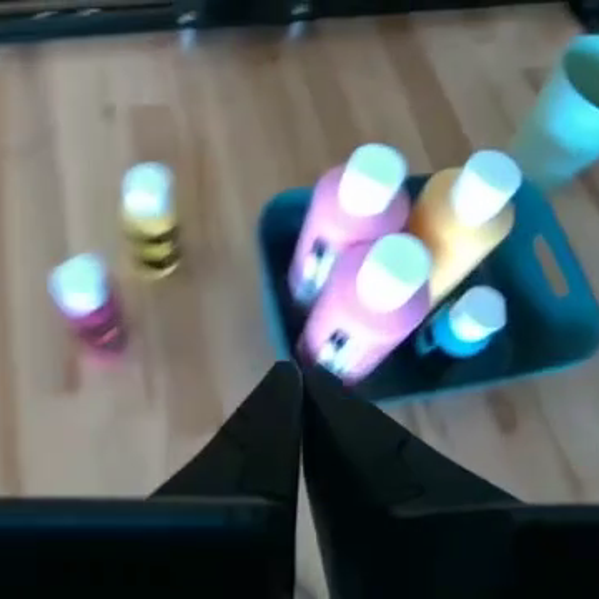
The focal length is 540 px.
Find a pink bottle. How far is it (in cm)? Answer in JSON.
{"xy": [373, 305], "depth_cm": 25.0}
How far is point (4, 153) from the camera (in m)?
0.436
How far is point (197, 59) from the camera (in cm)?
49.8
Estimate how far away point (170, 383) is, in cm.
37.2
